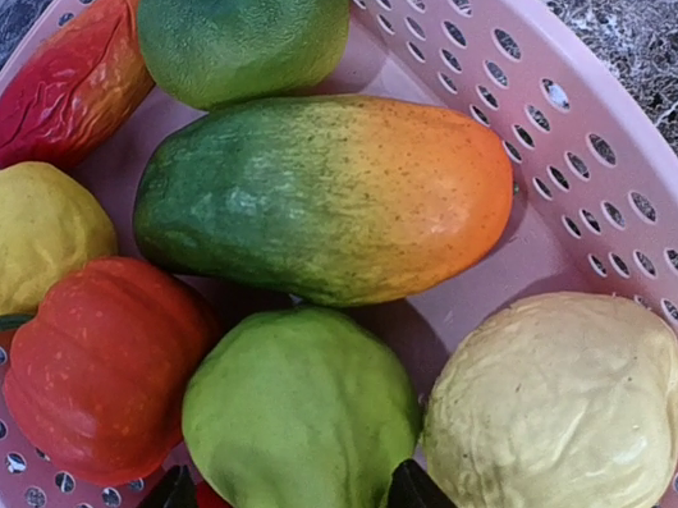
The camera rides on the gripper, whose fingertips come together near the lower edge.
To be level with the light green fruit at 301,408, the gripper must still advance 9 mm.
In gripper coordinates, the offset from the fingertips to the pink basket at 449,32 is 41 mm right, 99 mm up and 52 mm forward.
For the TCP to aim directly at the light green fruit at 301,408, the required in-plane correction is 2 mm right and 17 mm up.
